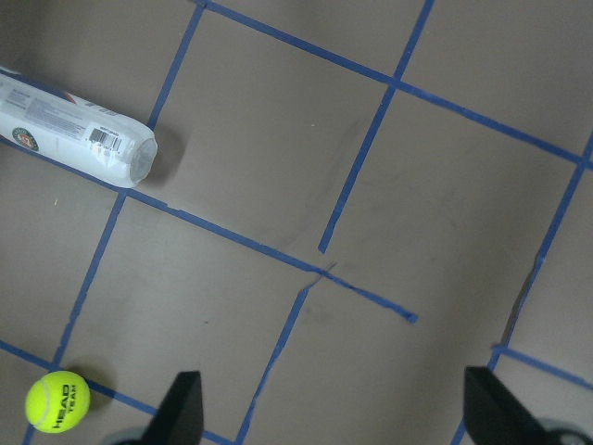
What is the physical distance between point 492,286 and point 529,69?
0.255m

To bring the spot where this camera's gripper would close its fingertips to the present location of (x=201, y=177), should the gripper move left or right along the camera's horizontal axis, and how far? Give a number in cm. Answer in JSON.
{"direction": "left", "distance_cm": 12.7}

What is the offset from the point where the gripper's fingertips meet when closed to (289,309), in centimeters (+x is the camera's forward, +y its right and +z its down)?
(35.6, -2.2, 4.4)

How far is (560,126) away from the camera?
0.494 metres

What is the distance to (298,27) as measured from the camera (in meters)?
0.498

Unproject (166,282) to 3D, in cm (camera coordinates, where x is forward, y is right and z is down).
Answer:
(52.0, -15.9, 7.0)

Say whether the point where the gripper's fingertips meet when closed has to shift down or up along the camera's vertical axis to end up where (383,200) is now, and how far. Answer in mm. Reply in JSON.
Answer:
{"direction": "up", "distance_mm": 85}

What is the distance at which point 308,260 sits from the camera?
20.17 inches

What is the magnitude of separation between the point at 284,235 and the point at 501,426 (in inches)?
15.85

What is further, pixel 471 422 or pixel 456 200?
pixel 456 200

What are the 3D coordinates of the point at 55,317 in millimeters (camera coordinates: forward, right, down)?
(527, -298, 115)

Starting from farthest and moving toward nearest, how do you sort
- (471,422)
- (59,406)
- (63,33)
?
1. (63,33)
2. (59,406)
3. (471,422)

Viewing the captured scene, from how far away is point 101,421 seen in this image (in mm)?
532

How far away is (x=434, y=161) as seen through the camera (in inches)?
19.72

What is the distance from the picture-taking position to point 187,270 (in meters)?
0.519

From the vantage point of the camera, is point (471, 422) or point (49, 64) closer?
point (471, 422)

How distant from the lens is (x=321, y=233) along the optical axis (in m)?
0.510

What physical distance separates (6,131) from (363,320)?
0.447 metres

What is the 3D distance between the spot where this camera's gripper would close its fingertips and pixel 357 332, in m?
0.366

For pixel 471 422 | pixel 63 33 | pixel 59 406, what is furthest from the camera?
pixel 63 33

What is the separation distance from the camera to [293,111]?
1.653 feet

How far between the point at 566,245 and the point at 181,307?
461 millimetres

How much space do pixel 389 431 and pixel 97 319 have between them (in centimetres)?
38.0

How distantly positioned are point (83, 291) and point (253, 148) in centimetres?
27.0

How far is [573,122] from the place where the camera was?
0.493m

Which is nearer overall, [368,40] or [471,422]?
[471,422]

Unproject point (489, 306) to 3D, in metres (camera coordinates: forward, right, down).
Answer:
(0.507, 0.227, 0.097)
